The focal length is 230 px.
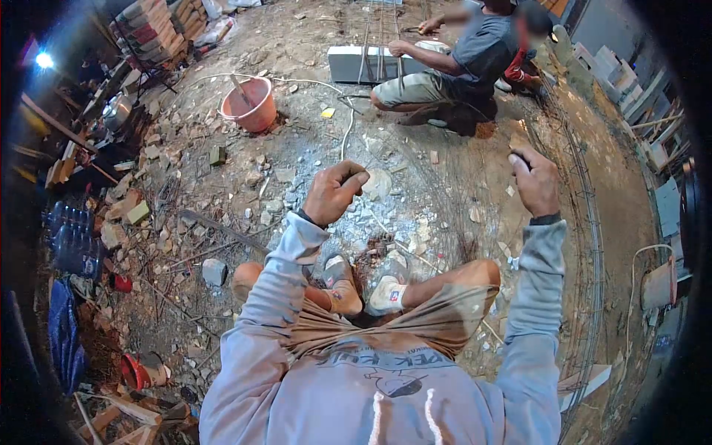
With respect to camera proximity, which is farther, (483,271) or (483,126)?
(483,126)

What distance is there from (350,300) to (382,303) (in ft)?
0.353

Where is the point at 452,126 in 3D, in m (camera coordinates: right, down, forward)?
(0.563, -0.494, 1.094)

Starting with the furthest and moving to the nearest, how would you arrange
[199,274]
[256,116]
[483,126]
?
[483,126], [256,116], [199,274]

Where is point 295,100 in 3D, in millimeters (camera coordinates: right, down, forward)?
(-307, -659, 1148)

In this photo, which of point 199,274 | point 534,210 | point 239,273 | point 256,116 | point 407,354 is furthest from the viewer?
point 256,116

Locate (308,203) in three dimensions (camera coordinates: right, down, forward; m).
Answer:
(-0.063, -0.020, 0.340)

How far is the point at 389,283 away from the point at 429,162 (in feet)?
1.998

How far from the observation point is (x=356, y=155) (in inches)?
40.04

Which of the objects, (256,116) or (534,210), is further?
(256,116)

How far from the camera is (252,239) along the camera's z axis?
0.886m

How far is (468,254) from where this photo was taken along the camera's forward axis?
2.839 feet

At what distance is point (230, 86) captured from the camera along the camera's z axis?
134.9 centimetres

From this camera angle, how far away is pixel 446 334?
462 mm

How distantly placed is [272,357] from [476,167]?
1154 mm

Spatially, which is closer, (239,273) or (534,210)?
(534,210)

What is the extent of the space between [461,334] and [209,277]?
3.085ft

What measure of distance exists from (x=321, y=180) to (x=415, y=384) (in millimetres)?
310

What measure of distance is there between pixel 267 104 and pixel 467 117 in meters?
1.075

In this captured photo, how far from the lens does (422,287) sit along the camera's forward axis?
61.5 centimetres

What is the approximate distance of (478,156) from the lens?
3.413 ft

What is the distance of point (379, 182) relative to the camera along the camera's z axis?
95.9 centimetres

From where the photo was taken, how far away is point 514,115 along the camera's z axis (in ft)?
3.663
